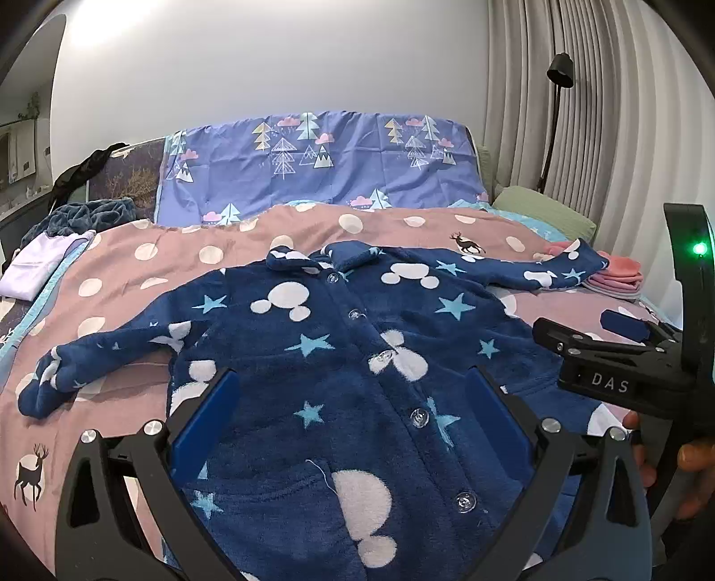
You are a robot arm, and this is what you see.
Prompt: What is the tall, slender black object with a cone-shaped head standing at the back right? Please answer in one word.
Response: Lamp

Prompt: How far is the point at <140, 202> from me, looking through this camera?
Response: 87.4 centimeters.

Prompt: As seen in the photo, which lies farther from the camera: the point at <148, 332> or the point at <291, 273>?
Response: The point at <291, 273>.

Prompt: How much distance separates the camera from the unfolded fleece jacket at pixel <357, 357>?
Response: 27.8 centimeters.

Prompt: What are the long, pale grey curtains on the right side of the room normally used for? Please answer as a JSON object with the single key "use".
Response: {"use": "covering a window to block light and provide privacy"}

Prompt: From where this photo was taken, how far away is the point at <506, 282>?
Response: 39.4 centimeters.

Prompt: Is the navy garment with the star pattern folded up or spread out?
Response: The navy garment is spread out flat with its sleeves extended to the sides.

